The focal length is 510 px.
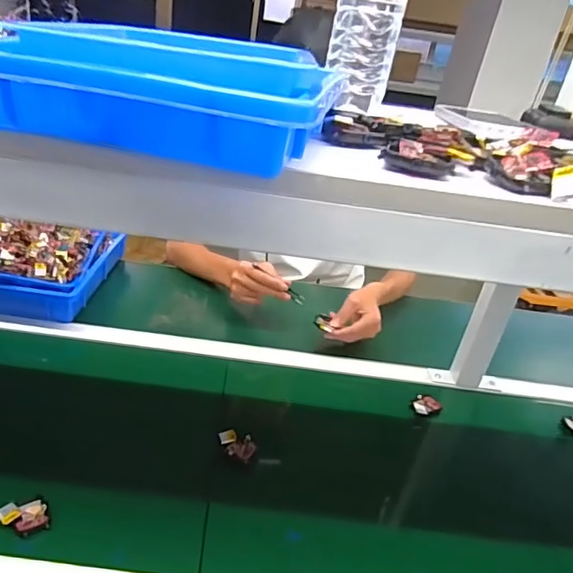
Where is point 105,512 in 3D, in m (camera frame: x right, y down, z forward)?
(-0.201, 0.252, 0.530)

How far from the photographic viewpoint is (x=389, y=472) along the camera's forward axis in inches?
49.36

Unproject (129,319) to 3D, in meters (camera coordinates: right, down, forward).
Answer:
(-0.283, 0.062, 0.886)

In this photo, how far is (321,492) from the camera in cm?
126.9

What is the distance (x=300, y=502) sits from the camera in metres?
1.260

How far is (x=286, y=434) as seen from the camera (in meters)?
1.293

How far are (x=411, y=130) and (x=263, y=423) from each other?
987mm

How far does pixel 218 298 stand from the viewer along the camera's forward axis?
1008mm

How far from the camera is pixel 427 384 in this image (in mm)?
857

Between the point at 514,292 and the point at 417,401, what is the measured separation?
0.214 meters

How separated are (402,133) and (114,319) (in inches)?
25.28

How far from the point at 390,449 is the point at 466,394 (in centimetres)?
47.1

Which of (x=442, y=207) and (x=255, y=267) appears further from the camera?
(x=255, y=267)

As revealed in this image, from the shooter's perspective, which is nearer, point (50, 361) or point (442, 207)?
point (442, 207)

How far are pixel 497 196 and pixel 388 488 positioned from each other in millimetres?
1063

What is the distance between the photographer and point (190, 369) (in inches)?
33.32

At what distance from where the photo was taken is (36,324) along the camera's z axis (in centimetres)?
84.0

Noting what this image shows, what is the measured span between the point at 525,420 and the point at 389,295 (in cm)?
31.7

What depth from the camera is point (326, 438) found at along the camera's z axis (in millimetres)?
1299

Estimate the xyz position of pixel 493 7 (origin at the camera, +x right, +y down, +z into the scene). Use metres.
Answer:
(0.872, -1.180, 2.364)
